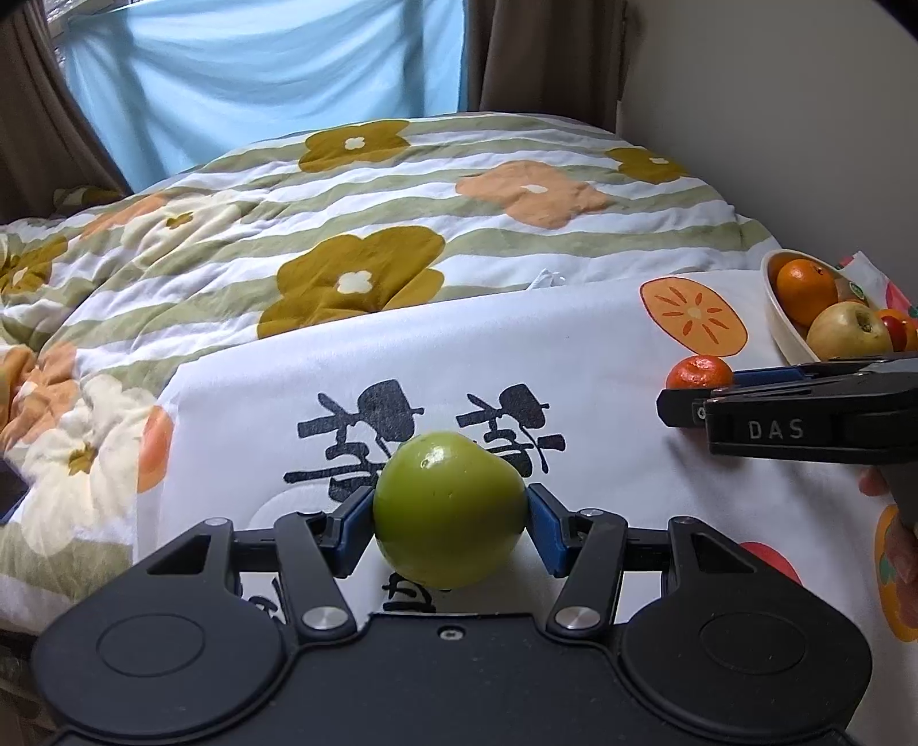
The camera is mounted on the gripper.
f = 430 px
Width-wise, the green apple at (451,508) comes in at 5 cm.
